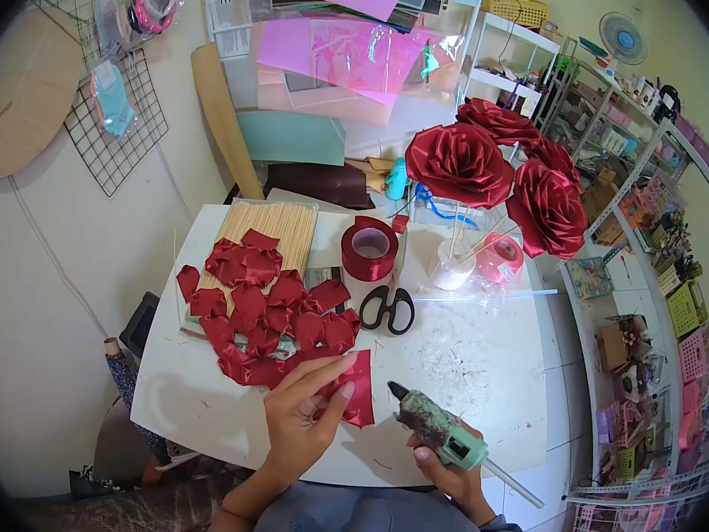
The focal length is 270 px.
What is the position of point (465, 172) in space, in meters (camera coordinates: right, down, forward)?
(0.088, -0.074, 0.195)

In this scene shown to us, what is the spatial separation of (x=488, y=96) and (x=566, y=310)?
1.097 metres

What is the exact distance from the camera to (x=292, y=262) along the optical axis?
1.241 ft

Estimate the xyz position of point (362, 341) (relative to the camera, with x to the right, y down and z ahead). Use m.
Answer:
(0.011, 0.096, 0.341)

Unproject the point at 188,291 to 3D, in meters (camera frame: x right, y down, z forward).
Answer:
(-0.243, 0.039, 0.345)

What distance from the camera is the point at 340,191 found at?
4.539 feet

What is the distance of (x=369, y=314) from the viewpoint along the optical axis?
353 millimetres

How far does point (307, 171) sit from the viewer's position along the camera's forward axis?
1374mm

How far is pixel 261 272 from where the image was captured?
35.7 cm

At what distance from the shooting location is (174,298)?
1.144 ft

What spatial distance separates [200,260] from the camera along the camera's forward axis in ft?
1.254

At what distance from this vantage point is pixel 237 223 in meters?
0.403

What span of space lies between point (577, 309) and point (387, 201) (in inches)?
44.23

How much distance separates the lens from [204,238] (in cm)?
40.6

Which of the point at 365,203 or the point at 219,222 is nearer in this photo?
the point at 219,222

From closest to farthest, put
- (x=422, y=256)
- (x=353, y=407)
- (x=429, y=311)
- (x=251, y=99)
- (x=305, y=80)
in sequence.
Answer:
1. (x=353, y=407)
2. (x=429, y=311)
3. (x=422, y=256)
4. (x=305, y=80)
5. (x=251, y=99)

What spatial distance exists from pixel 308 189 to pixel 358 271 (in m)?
1.072

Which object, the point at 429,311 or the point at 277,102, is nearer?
the point at 429,311

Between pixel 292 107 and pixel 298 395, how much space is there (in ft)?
3.567

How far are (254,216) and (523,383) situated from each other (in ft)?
1.579

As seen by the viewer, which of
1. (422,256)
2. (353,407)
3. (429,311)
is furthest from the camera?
(422,256)

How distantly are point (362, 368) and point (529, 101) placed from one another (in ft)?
3.917

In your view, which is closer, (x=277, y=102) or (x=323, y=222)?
(x=323, y=222)
